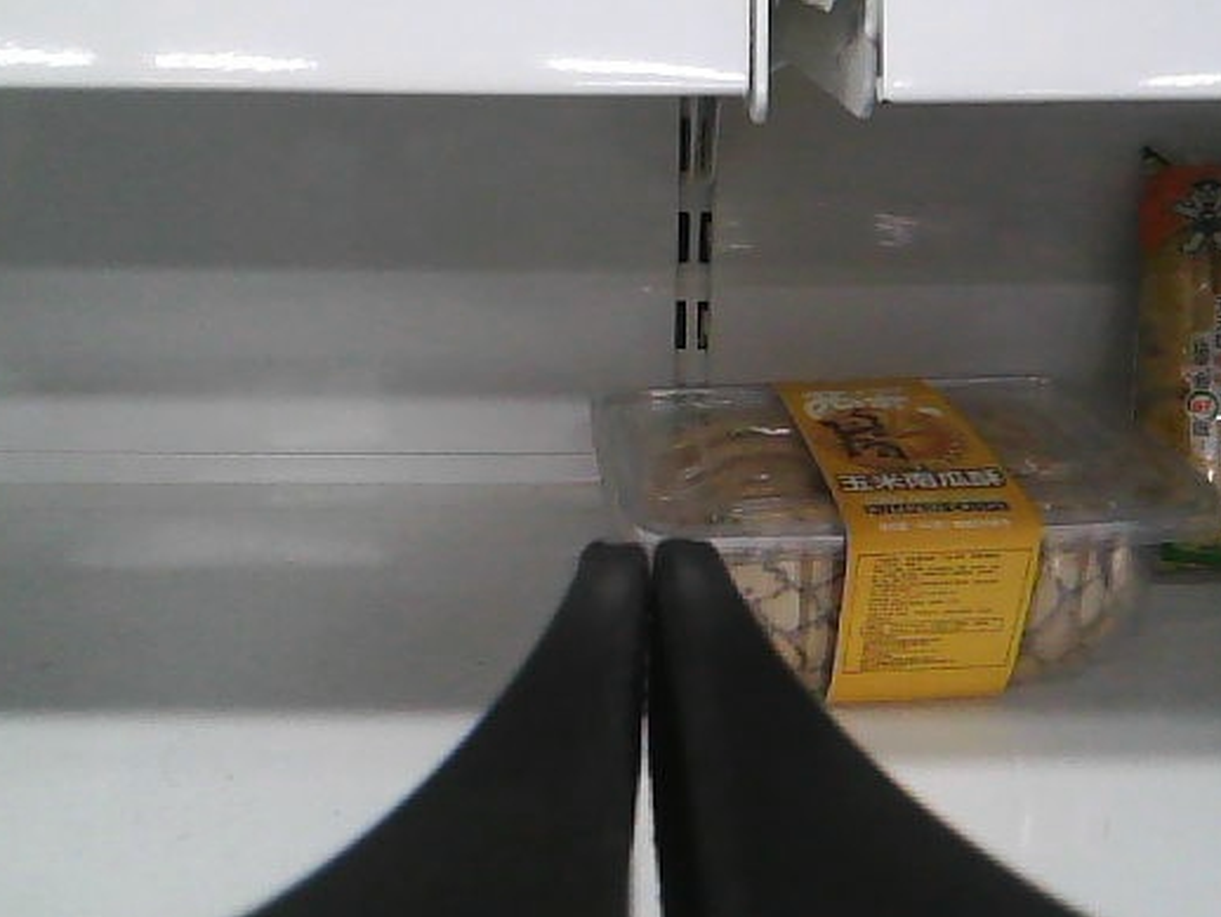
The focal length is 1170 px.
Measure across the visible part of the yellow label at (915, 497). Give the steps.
Actual size ≈ 14.5 cm
Edge pixels: (897, 380), (948, 697)
Size in the image = √((948 − 897)² + (697 − 380)²) = 321 px
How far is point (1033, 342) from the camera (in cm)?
63.0
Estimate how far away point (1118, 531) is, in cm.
43.9
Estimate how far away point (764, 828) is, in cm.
6.9
